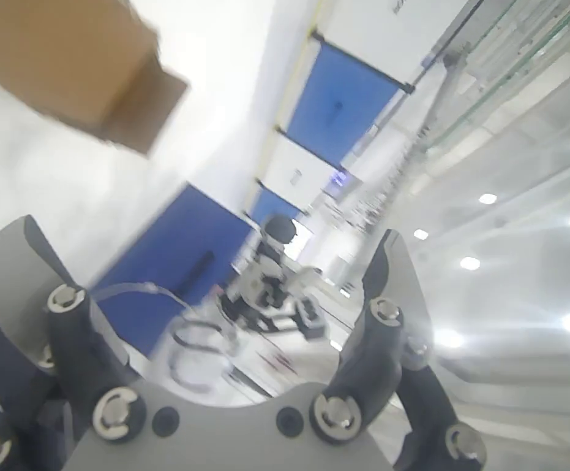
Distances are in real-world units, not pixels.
The spot at pixel (534, 216) and the spot at pixel (2, 113) are 5.88 metres apart.
In terms of distance to the camera, between the spot at pixel (2, 113) and the spot at pixel (329, 205) the larger belongs to the spot at pixel (329, 205).
The camera sees the spot at pixel (496, 372) at a depth of 5.42 metres.
Looking at the spot at pixel (525, 282) and the spot at pixel (48, 8), what sits nearer the lens is the spot at pixel (48, 8).
